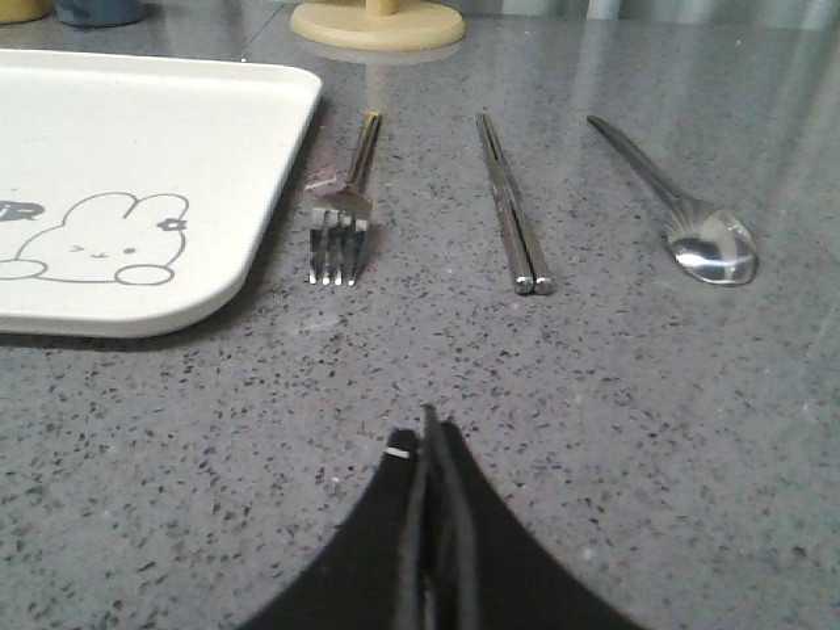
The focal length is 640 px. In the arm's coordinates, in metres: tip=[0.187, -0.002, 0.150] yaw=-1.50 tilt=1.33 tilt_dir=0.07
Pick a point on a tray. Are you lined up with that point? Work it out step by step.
Tray: at (145, 164)
Spot straight below the gripper: (433, 613)
Gap right in the image ≈ -0.133 m
Gap up in the image ≈ 0.216 m
Image right, in the arm's axes = (cos(yaw), sin(yaw)) = (cos(-1.50), sin(-1.50)) = (0.071, -0.997)
Image up, in the arm's axes = (-sin(yaw), cos(yaw)) = (0.997, 0.071)
Move = gap right · image right + gap up · image up = -0.133 · (0.071, -0.997) + 0.216 · (0.997, 0.071) = (0.206, 0.148) m
Goal = tip + move = (0.187, -0.002) + (0.206, 0.148) = (0.393, 0.146) m
Length of the move = √(0.206² + 0.148²) = 0.254 m
Lined up (within 0.02 m)? 0.254 ≥ 0.02, so no
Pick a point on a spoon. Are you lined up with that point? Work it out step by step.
Spoon: at (710, 243)
Spot straight below the gripper: (433, 613)
Gap right in the image ≈ 0.118 m
Gap up in the image ≈ 0.157 m
Image right, in the arm's axes = (cos(yaw), sin(yaw)) = (cos(-1.50), sin(-1.50)) = (0.071, -0.997)
Image up, in the arm's axes = (-sin(yaw), cos(yaw)) = (0.997, 0.071)
Move = gap right · image right + gap up · image up = 0.118 · (0.071, -0.997) + 0.157 · (0.997, 0.071) = (0.165, -0.106) m
Goal = tip + move = (0.187, -0.002) + (0.165, -0.106) = (0.352, -0.108) m
Length of the move = √(0.165² + (-0.106)²) = 0.196 m
Lined up (within 0.02 m)? 0.196 ≥ 0.02, so no
